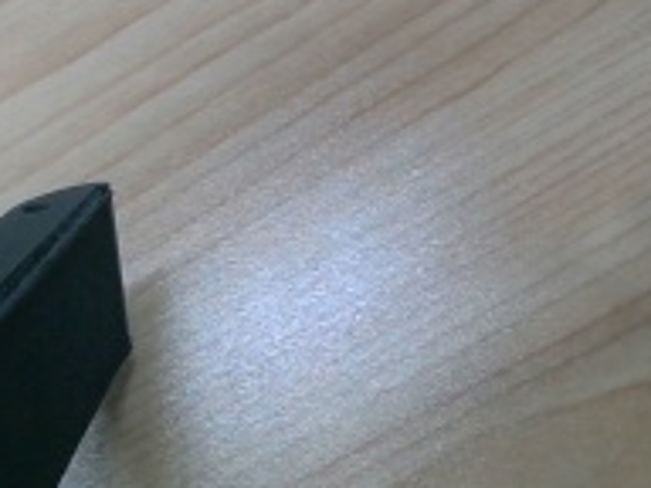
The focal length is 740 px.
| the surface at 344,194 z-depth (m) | 0.113 |
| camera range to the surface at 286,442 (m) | 0.099 |
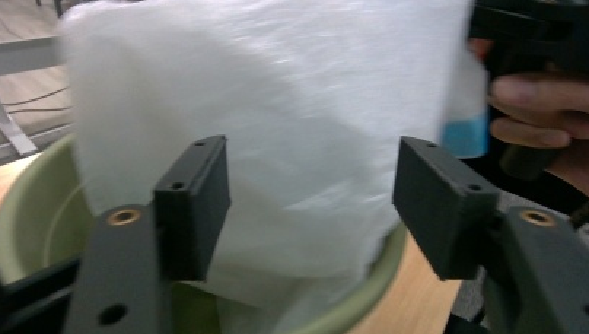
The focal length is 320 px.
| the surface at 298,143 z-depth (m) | 0.165 |
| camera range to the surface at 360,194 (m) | 0.168 |
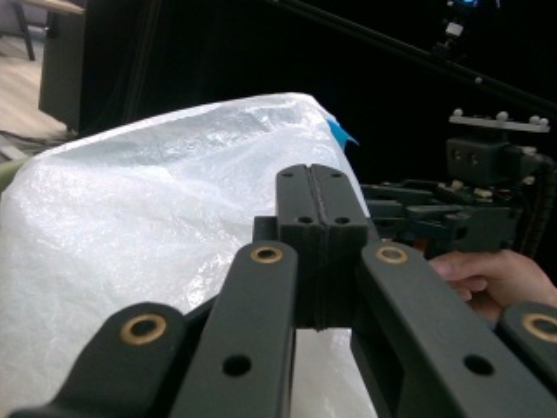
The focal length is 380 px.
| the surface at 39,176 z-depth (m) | 0.165 |
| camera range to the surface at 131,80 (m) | 1.581 |
